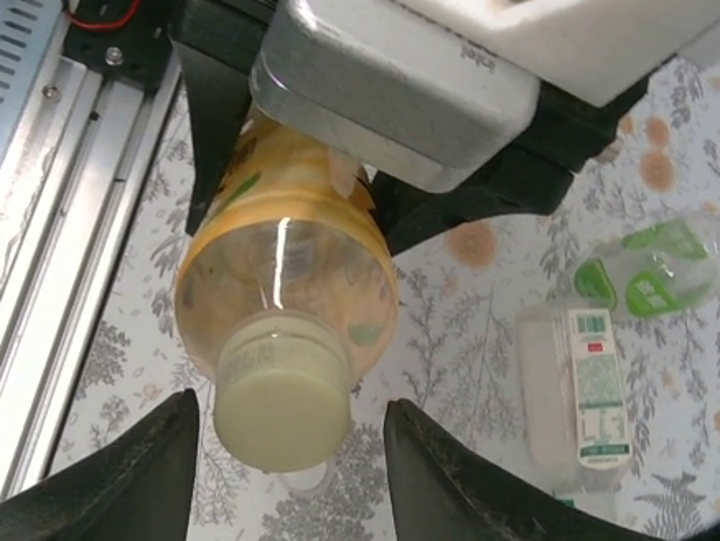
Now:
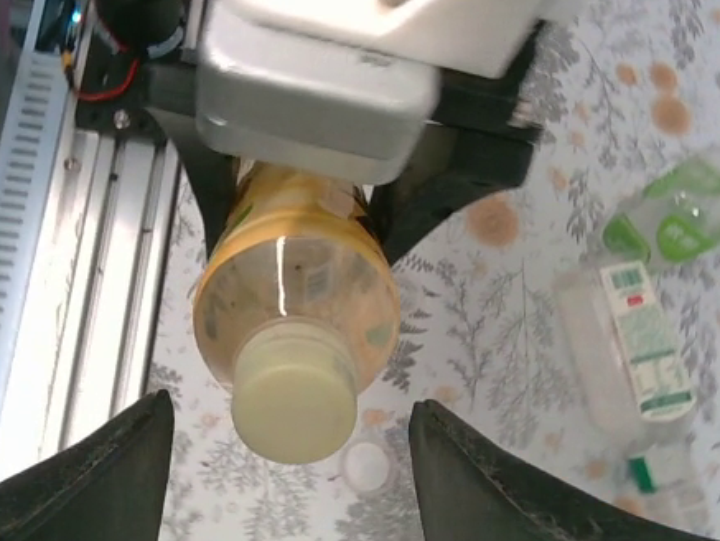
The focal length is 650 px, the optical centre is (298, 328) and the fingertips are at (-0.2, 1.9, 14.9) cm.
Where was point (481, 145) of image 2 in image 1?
[523, 164]
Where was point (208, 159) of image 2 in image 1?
[221, 114]
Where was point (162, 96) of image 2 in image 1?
[196, 32]
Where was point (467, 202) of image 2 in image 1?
[481, 216]
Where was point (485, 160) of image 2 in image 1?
[523, 181]
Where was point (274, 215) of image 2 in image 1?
[288, 192]
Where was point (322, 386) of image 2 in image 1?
[324, 399]
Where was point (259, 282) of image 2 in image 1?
[260, 264]
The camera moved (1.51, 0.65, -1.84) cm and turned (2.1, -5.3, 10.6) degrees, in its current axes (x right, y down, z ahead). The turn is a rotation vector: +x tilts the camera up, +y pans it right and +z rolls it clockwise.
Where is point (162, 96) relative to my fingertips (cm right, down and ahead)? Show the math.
Same point in image 1: (196, 32)
Lens distortion: small
Corrected for the turn = (196, 32) rotated by (-2.1, 5.3, -10.6) degrees = (209, 82)
Shift in x = 209 - 162 = 47 px
Pixels from centre = 209 - 298 = -89 px
Depth = (focal length * move right - pixels from centre * move ahead) / shift = (650 * 1.51 - (-89) * (-1.84)) / 47 = (981.5 - 163.76) / 47 = 817.74 / 47 = 17.4 cm
Right of the camera = (x - centre x) * depth / focal length = (162 - 298) * 17.4 / 650 = -3.6 cm
Down from the camera = (y - centre y) * depth / focal length = (96 - 328) * 17.4 / 650 = -6.2 cm
Offset = (right, down, depth) - fingertips = (-3.6, -6.2, 17.4) - (-0.2, 1.9, 14.9) = (-3.4, -8.1, 2.5) cm
If I closed now, would that point be between the fingertips? no
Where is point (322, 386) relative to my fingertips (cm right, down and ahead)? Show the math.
Same point in image 1: (324, 399)
Lens distortion: small
Corrected for the turn = (324, 399) rotated by (-2.1, 5.3, -10.6) degrees = (400, 412)
Shift in x = 400 - 322 = 78 px
Pixels from centre = 400 - 298 = 102 px
Depth = (focal length * move right - pixels from centre * move ahead) / shift = (650 * 1.51 - 102 * (-1.84)) / 78 = (981.5 - (-187.68)) / 78 = 1169.18 / 78 = 15.0 cm
Right of the camera = (x - centre x) * depth / focal length = (322 - 298) * 15.0 / 650 = 0.6 cm
Down from the camera = (y - centre y) * depth / focal length = (386 - 328) * 15.0 / 650 = 1.3 cm
Offset = (right, down, depth) - fingertips = (0.6, 1.3, 15.0) - (-0.2, 1.9, 14.9) = (0.8, -0.6, 0.1) cm
If I closed now, would that point be between the fingertips? yes
